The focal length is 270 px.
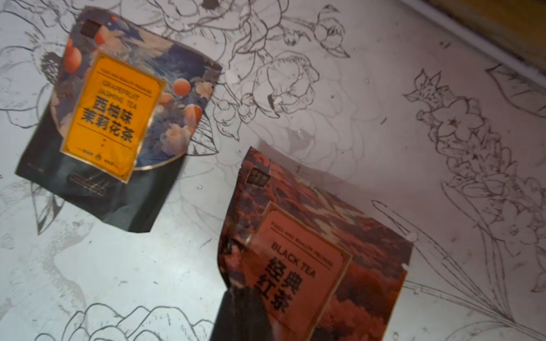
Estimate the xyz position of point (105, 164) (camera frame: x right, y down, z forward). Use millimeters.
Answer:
(-84, -3, 125)

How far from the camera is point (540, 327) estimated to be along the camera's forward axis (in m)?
0.147

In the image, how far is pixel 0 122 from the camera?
0.128 metres

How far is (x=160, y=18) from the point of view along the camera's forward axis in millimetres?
127

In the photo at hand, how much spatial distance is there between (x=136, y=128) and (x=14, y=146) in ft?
0.243

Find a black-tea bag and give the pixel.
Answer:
(311,270)

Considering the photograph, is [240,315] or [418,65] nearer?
[240,315]

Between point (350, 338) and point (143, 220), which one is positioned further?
point (143, 220)

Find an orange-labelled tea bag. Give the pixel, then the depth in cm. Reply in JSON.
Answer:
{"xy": [116, 118], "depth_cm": 12.3}

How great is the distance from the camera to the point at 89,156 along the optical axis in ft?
0.409

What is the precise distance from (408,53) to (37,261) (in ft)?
0.713

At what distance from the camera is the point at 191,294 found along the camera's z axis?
0.141 m

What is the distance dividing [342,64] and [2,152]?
0.185 m

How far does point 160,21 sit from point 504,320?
8.46 inches

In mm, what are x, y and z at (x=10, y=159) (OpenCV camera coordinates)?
(-144, -5, 130)

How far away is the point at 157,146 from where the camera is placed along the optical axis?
0.412 ft

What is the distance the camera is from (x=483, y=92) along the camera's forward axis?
13.7 cm

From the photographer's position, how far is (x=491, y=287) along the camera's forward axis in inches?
5.70
